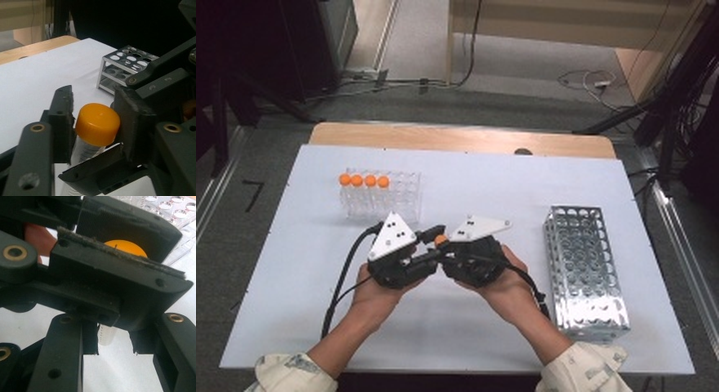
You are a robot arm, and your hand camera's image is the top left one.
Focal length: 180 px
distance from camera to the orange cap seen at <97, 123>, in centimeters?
Approx. 9 centimeters
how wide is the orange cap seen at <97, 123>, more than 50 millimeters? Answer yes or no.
No
